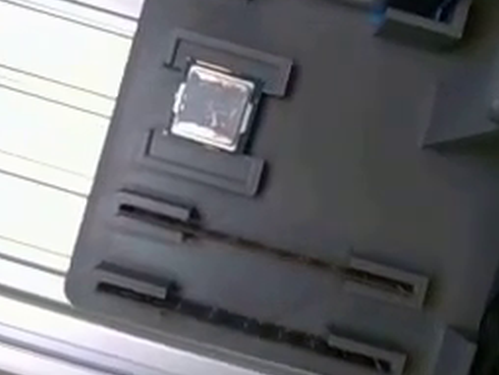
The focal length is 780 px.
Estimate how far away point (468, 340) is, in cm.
34.5
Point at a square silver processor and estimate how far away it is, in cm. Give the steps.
Position in the image: (213, 110)
Endpoints: (176, 94), (252, 120)
Apparent size = sqrt((252 - 176)^2 + (120 - 94)^2) = 80 px
Real size: about 3.6 cm
Distance from the camera = focal length * real size / apparent size = 780 * 3.6 / 80 = 35.1 cm
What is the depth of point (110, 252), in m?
0.360
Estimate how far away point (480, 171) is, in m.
0.362
